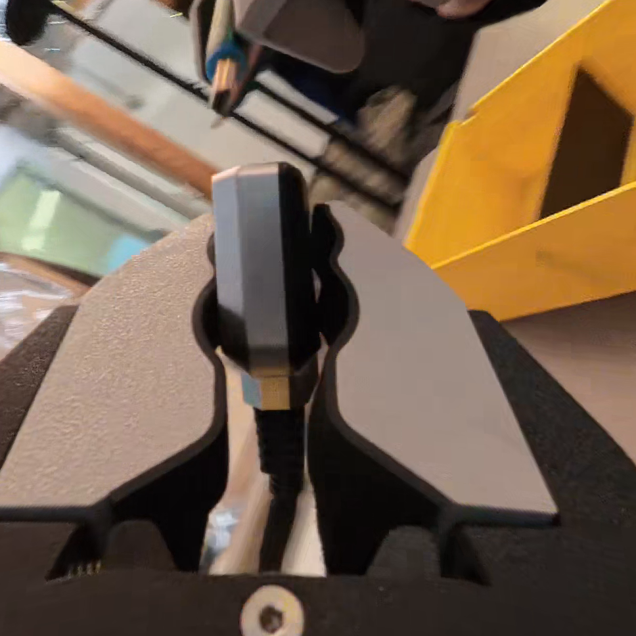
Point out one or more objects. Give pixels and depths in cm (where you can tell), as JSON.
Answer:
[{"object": "switch", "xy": [258, 265], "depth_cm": 9.4}, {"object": "hdmi cable plug", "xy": [227, 75]}]

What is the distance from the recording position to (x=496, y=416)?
79mm

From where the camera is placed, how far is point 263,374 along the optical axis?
10.0 centimetres

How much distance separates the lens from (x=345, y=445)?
74 millimetres

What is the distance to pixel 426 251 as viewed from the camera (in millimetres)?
515

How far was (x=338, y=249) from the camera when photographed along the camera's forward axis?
110 millimetres

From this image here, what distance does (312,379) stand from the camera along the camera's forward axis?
0.110 meters
